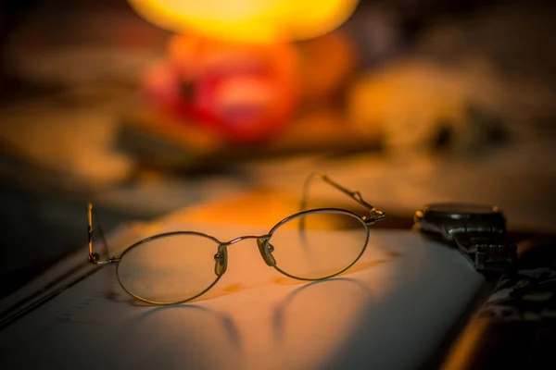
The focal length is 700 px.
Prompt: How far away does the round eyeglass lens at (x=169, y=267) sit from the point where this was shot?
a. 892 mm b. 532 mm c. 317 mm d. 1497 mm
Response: c.

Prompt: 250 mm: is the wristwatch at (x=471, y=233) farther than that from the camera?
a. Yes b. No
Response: a.

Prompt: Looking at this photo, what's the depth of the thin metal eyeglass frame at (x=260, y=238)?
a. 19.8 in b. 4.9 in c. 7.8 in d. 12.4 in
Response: d.

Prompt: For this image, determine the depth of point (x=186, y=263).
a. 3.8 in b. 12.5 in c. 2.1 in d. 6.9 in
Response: b.

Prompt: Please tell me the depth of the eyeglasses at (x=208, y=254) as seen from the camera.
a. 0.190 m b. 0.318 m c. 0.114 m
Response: b.

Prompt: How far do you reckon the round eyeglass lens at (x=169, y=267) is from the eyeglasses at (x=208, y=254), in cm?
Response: 1.8 cm

